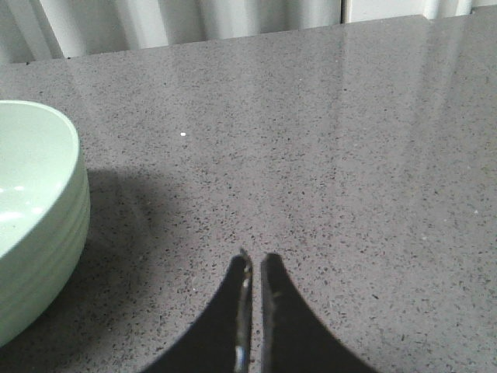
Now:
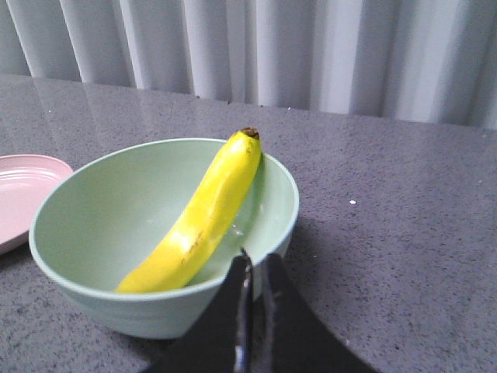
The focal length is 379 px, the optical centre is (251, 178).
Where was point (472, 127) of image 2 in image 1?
[288, 31]
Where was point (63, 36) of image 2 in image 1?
out of view
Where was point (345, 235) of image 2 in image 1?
[178, 171]
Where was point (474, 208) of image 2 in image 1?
[298, 106]
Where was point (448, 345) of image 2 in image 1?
[290, 243]
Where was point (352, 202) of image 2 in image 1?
[183, 134]
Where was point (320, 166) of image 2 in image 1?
[144, 107]
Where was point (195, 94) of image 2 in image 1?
out of view
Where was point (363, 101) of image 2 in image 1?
[178, 27]
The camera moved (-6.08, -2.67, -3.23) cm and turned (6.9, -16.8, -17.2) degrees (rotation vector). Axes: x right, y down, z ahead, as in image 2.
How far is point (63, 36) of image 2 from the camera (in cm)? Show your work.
In image 1: out of view, so can't triangulate
Estimated depth ≈ 78.9 cm
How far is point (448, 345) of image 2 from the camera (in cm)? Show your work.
In image 1: (290, 243)
Lens distortion: small
Corrected for the turn = (290, 243) rotated by (-6.9, 16.8, 17.2) degrees = (379, 325)
Disparity in x = 379 - 448 = -69 px
Pixels from centre = 379 - 251 = 128 px
Depth = (focal length × move right - pixels from centre × move ahead) / disparity = (379 × (-6.08) - 128 × (-3.23)) / (-69) = (-2304.32 - (-413.44)) / (-69) = -1890.88 / (-69) = 27.4 cm
